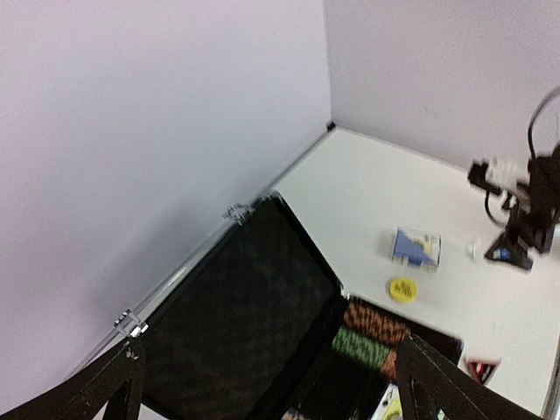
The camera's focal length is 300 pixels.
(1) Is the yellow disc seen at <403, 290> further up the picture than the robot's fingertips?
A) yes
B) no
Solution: A
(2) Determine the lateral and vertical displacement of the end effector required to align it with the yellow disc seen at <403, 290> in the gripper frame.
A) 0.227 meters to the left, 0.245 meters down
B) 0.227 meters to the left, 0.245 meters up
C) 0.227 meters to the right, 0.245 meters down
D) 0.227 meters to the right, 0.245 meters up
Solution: C
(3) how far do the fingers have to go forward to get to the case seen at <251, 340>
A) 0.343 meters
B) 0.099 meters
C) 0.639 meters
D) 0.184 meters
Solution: D
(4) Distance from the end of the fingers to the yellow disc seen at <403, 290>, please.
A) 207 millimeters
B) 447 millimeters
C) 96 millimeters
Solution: B
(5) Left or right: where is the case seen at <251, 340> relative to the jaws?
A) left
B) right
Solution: A
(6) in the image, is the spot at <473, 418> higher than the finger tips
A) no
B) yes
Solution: A
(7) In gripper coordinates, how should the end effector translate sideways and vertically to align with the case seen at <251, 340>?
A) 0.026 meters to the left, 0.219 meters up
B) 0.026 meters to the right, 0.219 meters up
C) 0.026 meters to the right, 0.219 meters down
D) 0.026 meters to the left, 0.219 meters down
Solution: D
